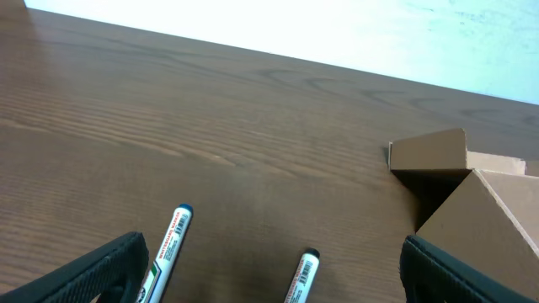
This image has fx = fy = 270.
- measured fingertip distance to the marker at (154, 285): 15.3 cm
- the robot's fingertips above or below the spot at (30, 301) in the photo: above
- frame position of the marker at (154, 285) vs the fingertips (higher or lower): lower
